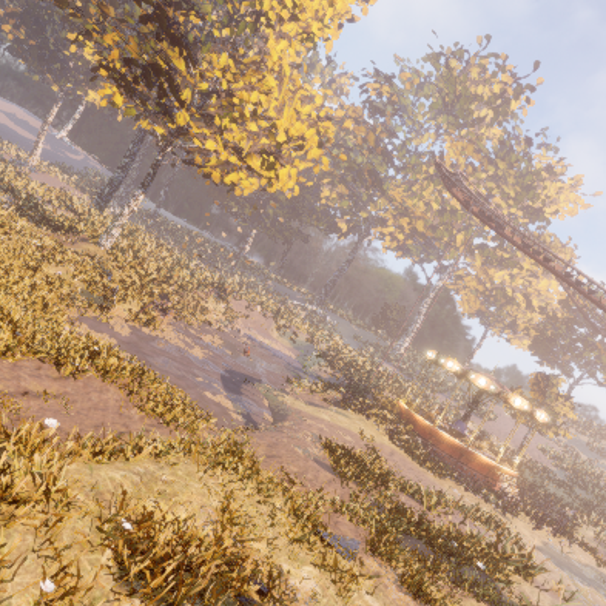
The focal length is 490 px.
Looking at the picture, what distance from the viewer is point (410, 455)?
23127 mm

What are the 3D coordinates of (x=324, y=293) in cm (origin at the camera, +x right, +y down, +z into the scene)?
(301, -129, 7153)

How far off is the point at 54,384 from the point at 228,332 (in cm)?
2303

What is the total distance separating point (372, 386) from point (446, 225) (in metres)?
30.5

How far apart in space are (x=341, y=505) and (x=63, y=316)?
10.0 meters

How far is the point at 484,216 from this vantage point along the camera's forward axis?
1517 inches

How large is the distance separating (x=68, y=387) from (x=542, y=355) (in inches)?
2516

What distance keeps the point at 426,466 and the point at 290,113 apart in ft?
53.7

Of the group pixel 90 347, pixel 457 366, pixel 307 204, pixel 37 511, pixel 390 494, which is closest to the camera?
pixel 37 511

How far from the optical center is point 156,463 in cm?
766

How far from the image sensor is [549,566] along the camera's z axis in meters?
17.6

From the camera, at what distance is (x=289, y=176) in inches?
989

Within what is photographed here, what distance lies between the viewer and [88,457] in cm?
689

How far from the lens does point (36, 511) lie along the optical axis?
5.36m

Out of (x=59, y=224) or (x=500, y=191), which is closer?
(x=59, y=224)

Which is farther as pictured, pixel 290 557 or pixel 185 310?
pixel 185 310

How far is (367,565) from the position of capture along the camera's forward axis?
9.38 meters

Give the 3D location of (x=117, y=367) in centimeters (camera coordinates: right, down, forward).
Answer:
(-429, 150, 1131)

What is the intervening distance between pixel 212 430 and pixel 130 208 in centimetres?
1555

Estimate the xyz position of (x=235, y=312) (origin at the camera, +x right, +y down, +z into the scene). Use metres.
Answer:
(-5.46, 0.76, 39.18)

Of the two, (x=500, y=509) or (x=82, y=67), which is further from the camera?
(x=82, y=67)

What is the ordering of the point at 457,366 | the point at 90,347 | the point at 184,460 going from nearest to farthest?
1. the point at 184,460
2. the point at 90,347
3. the point at 457,366

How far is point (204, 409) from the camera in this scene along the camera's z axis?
14661 mm
